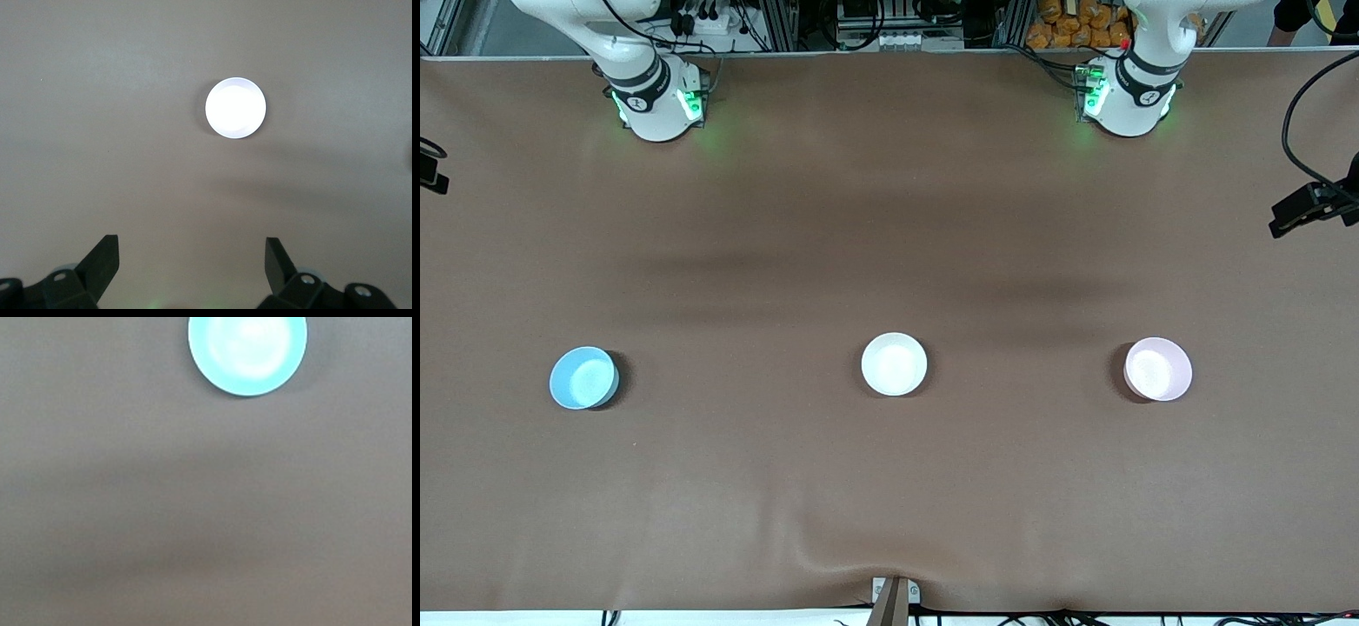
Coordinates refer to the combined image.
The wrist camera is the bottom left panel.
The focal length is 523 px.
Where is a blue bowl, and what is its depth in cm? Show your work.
Pixel: (248, 331)
Edges: (187, 332), (307, 332)
Size in pixels = 307 - 187 = 120 px
True size ≈ 12.2 cm
Depth = focal length · true size / size in pixels = 523 · 12.2 / 120 = 53.2 cm
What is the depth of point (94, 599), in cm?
65.3
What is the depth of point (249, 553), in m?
0.64
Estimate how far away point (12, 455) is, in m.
0.59
